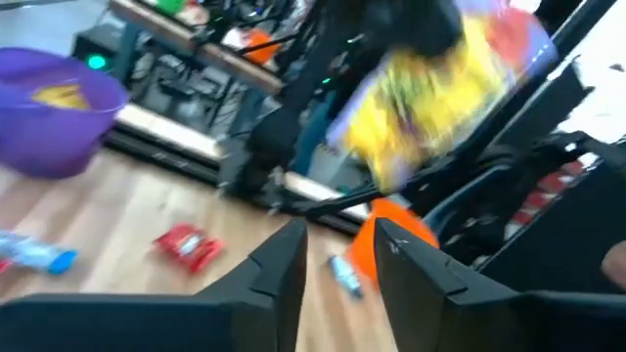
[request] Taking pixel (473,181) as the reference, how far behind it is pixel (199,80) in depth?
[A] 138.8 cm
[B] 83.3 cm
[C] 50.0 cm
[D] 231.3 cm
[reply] [A] 138.8 cm
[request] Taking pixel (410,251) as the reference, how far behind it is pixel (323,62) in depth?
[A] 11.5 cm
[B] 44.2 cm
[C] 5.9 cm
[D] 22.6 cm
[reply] [B] 44.2 cm
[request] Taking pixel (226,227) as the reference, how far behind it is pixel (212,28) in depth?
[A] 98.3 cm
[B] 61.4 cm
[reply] [A] 98.3 cm
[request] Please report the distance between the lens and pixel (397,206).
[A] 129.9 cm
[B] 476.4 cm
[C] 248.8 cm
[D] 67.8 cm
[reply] [D] 67.8 cm
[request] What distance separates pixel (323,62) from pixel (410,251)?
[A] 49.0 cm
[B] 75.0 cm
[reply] [A] 49.0 cm
